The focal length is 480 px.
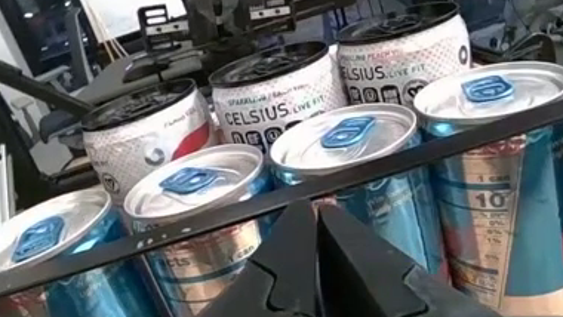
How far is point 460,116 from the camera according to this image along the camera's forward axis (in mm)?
154

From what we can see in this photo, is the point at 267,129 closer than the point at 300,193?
No

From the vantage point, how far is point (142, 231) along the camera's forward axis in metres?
0.149

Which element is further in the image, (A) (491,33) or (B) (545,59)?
(A) (491,33)

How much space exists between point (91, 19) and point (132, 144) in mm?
3626

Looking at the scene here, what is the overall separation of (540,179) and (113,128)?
0.156 meters

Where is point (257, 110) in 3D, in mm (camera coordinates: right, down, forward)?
(-10, -19, 193)

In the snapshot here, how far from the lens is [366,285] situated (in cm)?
6.9

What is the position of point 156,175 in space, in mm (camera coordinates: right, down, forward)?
(-49, 7, 189)

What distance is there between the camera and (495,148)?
138 mm

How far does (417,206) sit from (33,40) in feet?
13.122

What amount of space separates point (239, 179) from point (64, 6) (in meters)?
3.831

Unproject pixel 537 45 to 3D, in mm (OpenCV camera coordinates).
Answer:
(363, -161, 673)

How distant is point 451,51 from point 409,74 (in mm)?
20

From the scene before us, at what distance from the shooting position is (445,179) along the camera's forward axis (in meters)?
0.147

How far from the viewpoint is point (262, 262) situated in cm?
7.5

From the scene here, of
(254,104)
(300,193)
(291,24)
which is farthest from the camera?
(291,24)

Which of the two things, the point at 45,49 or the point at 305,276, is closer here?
the point at 305,276

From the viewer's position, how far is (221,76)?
8.43 inches

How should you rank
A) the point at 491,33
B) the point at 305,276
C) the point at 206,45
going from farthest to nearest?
the point at 491,33 > the point at 206,45 > the point at 305,276

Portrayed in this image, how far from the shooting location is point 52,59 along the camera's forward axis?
370.3cm

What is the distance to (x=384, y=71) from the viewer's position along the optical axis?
0.638 feet

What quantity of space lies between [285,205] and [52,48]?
3.943 meters
